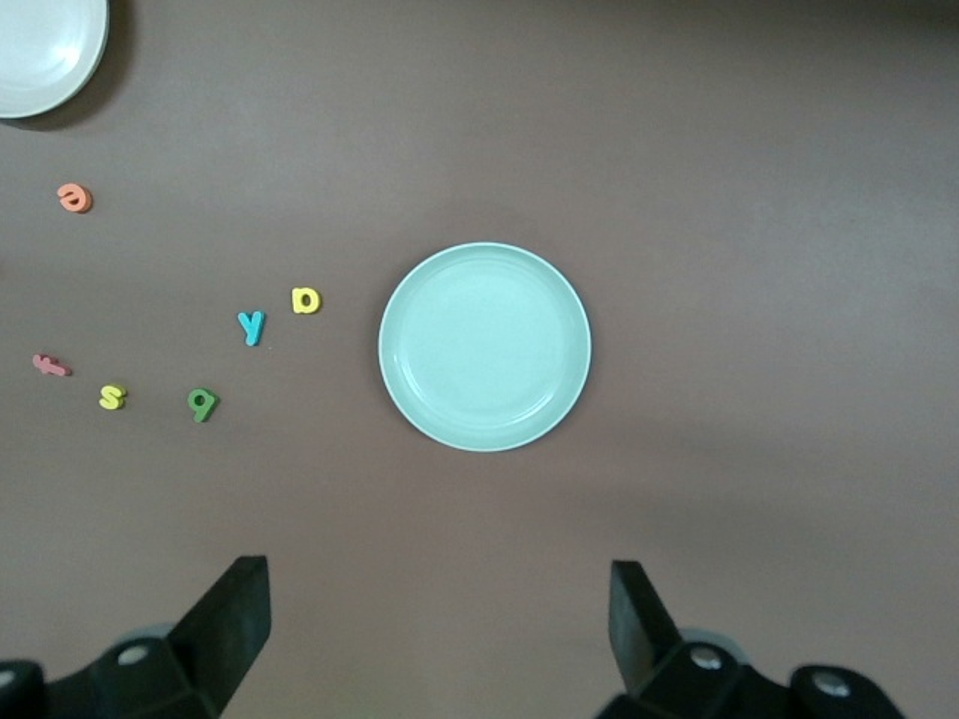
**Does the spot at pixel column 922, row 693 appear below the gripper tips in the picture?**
yes

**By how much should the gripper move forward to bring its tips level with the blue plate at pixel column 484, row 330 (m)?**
0.403 m

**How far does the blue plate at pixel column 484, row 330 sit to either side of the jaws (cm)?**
right by 1.6 cm

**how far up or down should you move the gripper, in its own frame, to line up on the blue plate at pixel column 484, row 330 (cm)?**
up by 4.4 cm

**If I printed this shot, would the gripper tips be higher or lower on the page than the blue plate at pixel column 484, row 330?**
lower

